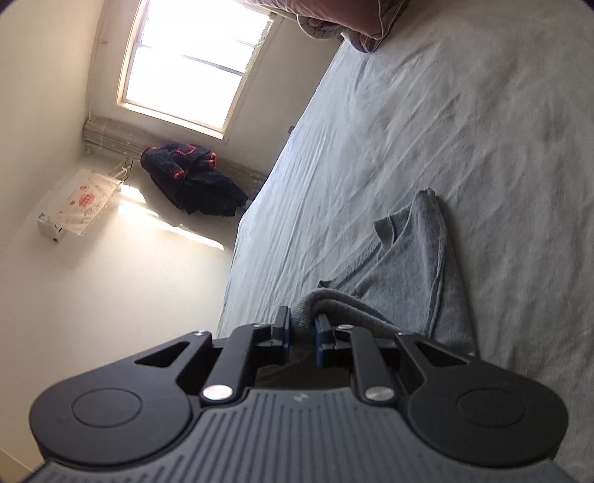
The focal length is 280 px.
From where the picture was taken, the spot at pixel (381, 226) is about 0.34 meters away.
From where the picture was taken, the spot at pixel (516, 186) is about 0.17 meters away.
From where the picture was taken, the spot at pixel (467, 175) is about 0.23 meters away.
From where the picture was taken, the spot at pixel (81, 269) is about 1.72 meters away.
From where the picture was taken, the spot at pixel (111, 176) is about 2.32 meters away.
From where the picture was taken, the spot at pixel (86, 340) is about 1.44 meters away.
